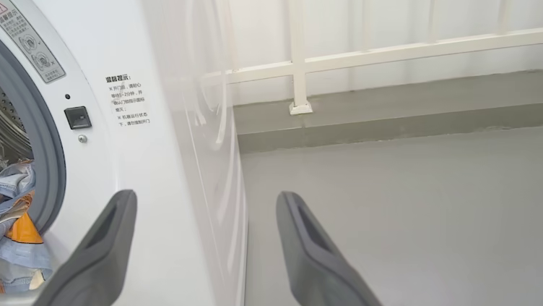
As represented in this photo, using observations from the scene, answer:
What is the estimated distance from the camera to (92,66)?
10.21 inches

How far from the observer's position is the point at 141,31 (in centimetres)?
24.7

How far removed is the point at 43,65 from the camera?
0.903 ft

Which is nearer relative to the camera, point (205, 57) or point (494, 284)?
point (205, 57)

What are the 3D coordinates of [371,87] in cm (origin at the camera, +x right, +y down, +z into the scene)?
(29.5, -19.8, 114.5)

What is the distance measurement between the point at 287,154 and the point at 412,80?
436 millimetres

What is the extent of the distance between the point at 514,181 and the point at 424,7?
0.463m

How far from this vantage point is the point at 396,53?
3.300 ft

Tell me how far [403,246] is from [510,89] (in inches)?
24.09

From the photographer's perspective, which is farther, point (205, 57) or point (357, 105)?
point (357, 105)

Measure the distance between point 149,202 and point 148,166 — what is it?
0.135 feet

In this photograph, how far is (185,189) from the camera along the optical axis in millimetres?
318

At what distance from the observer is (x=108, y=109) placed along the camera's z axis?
277 millimetres

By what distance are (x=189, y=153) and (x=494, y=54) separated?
1066mm

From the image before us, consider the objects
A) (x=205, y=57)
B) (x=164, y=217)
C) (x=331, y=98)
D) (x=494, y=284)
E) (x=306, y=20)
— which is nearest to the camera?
(x=164, y=217)

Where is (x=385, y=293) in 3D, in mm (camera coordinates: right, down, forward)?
(188, 235, 651)

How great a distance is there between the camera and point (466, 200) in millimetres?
822

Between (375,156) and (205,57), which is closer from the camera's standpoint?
(205,57)

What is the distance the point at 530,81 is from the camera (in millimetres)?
1092

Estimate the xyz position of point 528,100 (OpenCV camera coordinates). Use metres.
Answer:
(0.633, -0.131, 1.005)

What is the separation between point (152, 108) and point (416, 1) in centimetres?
89.6

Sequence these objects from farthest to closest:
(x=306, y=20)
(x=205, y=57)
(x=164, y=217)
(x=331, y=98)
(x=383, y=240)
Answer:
(x=331, y=98) > (x=306, y=20) > (x=383, y=240) > (x=205, y=57) > (x=164, y=217)

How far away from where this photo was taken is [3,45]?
0.876 feet
